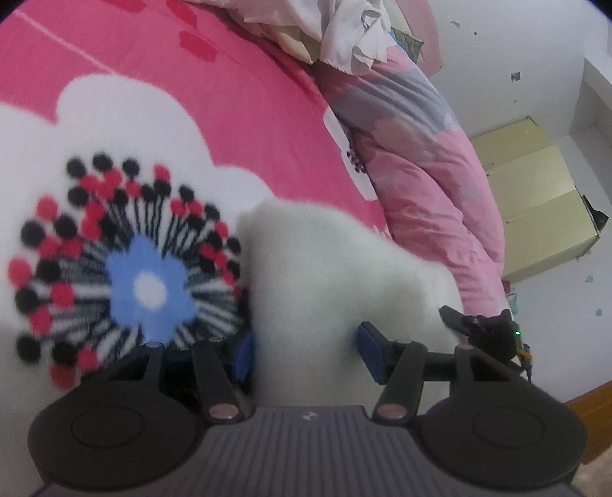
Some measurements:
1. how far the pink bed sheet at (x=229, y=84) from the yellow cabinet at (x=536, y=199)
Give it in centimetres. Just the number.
190
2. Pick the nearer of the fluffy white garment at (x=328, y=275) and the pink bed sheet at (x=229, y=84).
fluffy white garment
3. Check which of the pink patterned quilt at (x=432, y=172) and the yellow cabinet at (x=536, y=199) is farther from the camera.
yellow cabinet
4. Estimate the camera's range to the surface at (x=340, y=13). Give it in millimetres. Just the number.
293
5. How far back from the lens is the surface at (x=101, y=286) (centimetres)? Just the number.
9
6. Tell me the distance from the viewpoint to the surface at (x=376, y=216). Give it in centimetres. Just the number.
46
